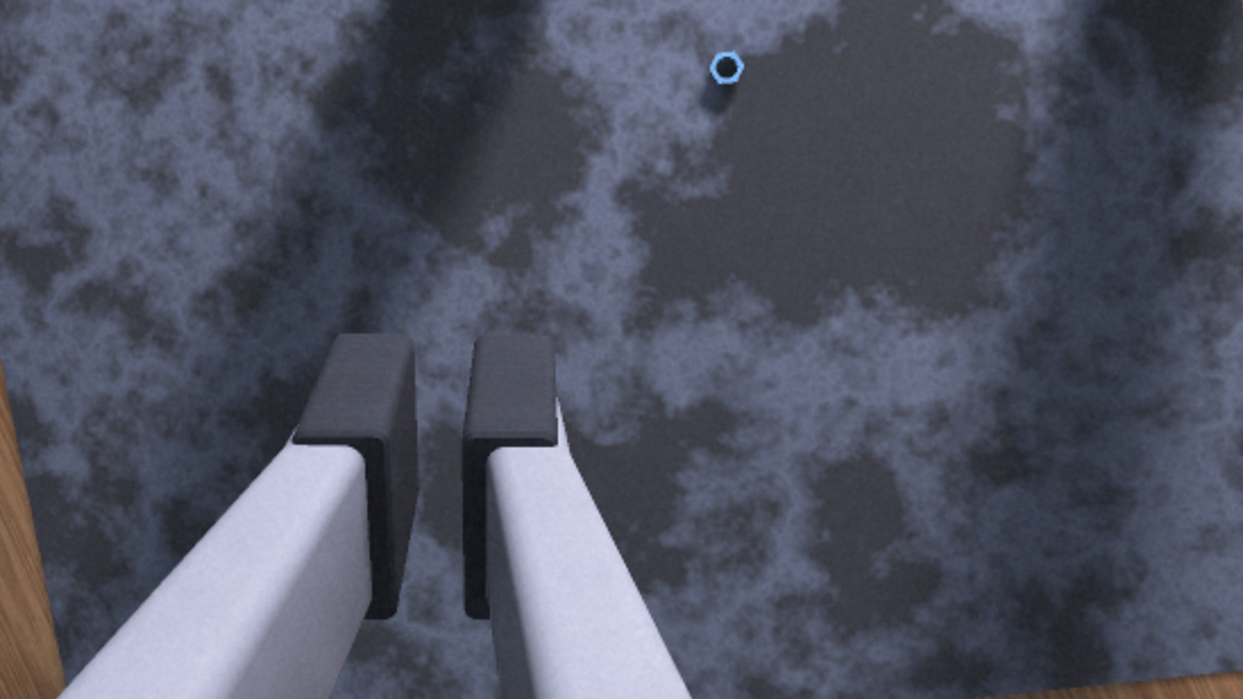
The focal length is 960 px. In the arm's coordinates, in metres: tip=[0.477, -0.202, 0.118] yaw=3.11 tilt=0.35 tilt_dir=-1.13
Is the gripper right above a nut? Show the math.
Nut: pixel (717, 60)
Spot straight below the gripper: (598, 266)
Gap right in the picture ≈ 0.037 m
Gap up in the picture ≈ 0.067 m
Picture right, in the arm's axes = (cos(yaw), sin(yaw)) = (cos(3.11), sin(3.11)) = (-1.000, 0.032)
Picture up, in the arm's axes = (-sin(yaw), cos(yaw)) = (-0.032, -1.000)
Move = gap right × picture right + gap up × picture up = 0.037 × (-1.000, 0.032) + 0.067 × (-0.032, -1.000) = (-0.039, -0.066) m
New position = tip + move = (0.477, -0.202) + (-0.039, -0.066) = (0.438, -0.268) m
Distance to move = √((-0.039)² + (-0.066)²) = 0.077 m
Lined up (within 0.02 m)? 0.077 ≥ 0.02, so no
